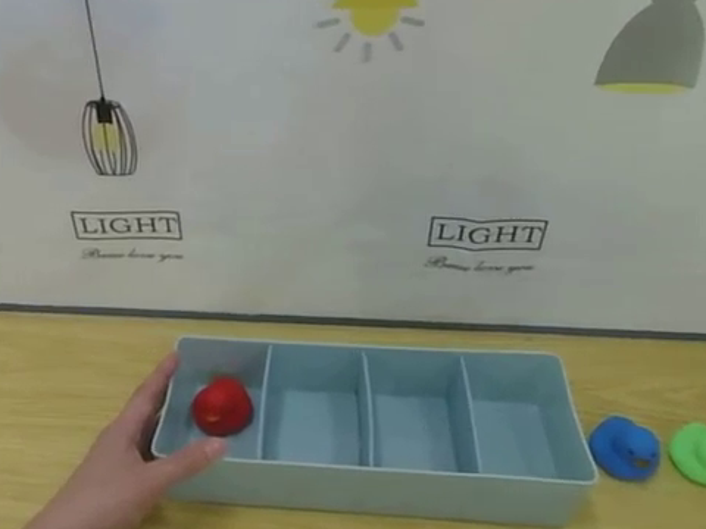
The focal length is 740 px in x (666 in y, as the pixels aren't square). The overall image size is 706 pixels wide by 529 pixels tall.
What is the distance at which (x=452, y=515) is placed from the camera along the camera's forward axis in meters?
0.539

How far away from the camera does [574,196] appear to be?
59.4cm

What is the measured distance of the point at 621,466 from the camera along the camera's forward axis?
1.839ft

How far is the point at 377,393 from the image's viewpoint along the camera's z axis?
0.611m

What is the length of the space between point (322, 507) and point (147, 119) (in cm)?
33.7

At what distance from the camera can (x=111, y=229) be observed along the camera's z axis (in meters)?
0.598

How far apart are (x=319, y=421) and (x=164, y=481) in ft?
0.525

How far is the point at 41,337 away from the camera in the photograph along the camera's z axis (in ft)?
2.132

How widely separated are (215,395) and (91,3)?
1.071ft

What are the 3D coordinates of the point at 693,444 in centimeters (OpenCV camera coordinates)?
(23.4, 14.0, 56.6)

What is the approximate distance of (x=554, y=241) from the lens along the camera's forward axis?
0.622m

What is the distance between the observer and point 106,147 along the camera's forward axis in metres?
0.539

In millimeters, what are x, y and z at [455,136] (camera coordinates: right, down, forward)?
(72, -104, 556)

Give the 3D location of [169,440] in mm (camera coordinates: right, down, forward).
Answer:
(-146, 156, 576)

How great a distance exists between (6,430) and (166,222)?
0.752 feet

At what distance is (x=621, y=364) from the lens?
2.235 ft
